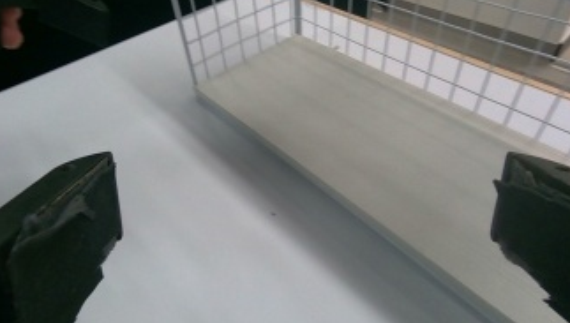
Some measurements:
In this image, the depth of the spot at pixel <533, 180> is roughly 8.0 centimeters.
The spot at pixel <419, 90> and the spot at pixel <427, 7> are 120.9 centimeters apart.
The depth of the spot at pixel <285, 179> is 32.4 centimeters.
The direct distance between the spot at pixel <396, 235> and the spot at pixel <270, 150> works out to 13.5 centimeters.
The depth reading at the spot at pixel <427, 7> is 139.9 centimeters.
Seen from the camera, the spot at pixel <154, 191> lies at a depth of 32.4 centimeters.
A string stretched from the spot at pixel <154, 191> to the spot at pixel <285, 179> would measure 11.2 centimeters.
